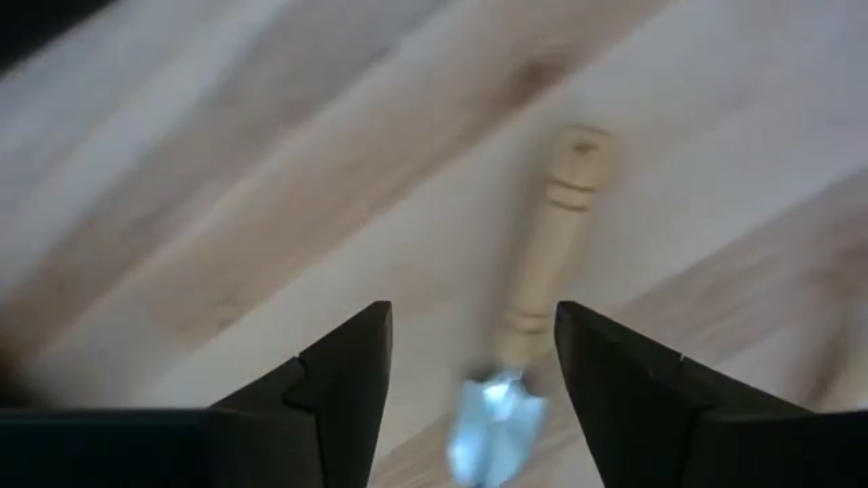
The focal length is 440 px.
If objects in the photo were listed from top to bottom, which of the wooden handle or the wooden-handled trowel would come later? The wooden-handled trowel
Which direction, left or right, in the camera's frame, would you tell someone to slide the wooden handle so it sits level with the gripper side to side? Left
